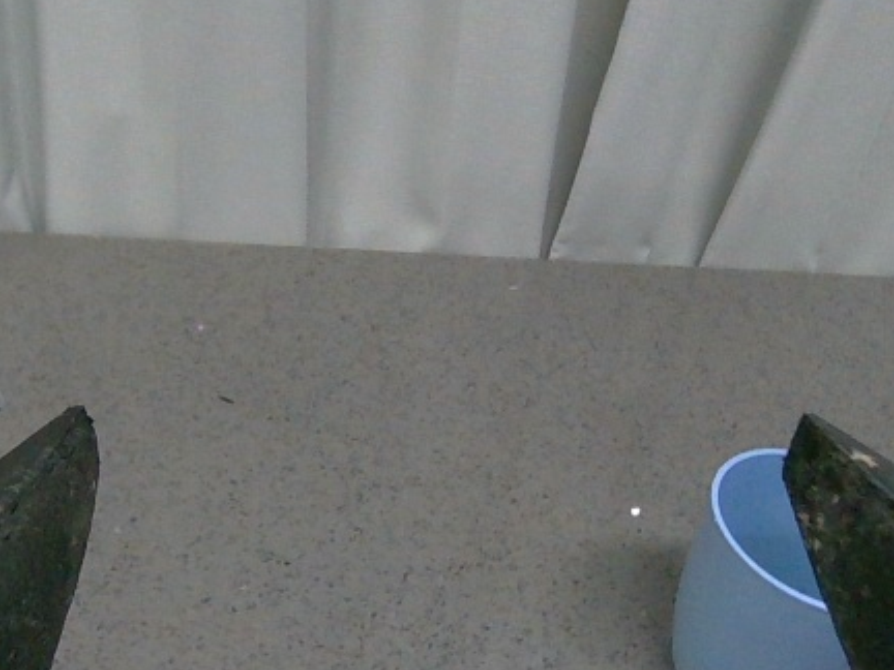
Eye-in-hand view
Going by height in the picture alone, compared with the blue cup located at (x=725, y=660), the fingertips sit higher.
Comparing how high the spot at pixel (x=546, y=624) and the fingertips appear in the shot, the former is lower.
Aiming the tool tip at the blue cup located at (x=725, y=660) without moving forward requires 140 mm to the right and 229 mm down.
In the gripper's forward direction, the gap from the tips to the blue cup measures 134 mm.
